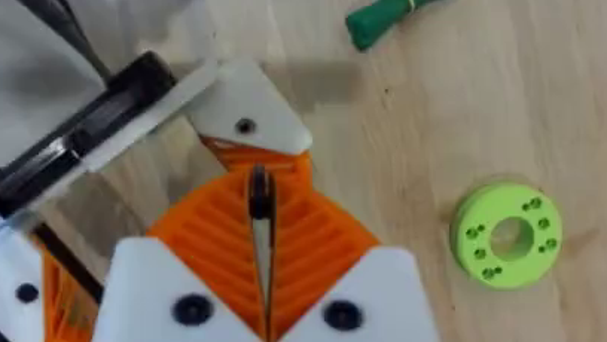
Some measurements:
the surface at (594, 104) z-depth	0.47 metres
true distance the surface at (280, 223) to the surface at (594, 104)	0.39 metres
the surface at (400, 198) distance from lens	0.46 metres
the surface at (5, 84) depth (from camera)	0.18 metres
